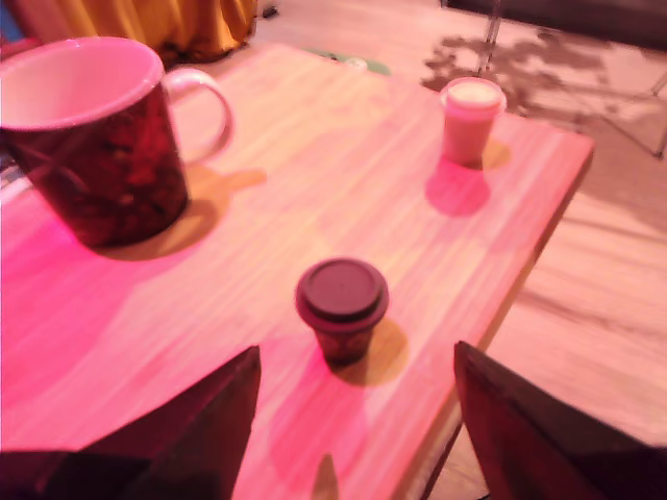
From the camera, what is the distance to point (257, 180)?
286 millimetres

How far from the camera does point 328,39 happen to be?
78.44 inches

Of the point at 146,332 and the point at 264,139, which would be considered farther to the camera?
the point at 264,139

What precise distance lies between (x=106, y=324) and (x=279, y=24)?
2.145m

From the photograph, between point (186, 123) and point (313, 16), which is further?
point (313, 16)

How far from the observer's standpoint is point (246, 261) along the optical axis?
24.3 cm

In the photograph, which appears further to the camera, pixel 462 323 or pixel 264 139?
pixel 264 139

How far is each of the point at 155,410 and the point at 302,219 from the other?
0.179m

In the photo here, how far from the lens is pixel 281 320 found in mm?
218

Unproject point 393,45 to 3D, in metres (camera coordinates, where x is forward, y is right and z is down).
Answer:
(1.955, 0.233, -0.866)

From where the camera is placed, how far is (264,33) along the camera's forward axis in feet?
6.634

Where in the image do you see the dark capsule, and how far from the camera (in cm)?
[342, 306], 17.1 cm

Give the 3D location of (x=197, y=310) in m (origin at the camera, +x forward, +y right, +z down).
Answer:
(0.223, -0.066, 0.027)

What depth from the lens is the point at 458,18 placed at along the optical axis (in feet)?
6.952

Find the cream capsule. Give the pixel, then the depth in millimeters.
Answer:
(473,119), 262 millimeters

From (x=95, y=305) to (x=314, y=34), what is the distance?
2031 mm

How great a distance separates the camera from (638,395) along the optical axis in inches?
37.65

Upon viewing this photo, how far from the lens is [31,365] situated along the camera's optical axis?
0.206 metres

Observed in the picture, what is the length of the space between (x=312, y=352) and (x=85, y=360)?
0.099 m
